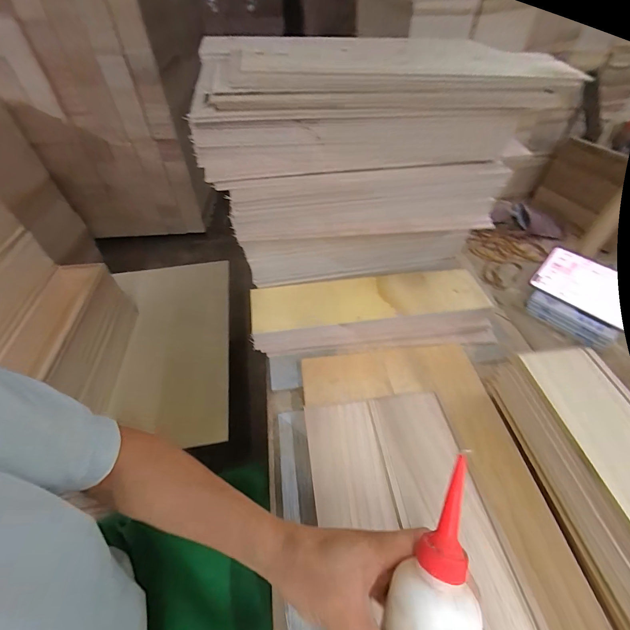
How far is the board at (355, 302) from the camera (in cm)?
49.0
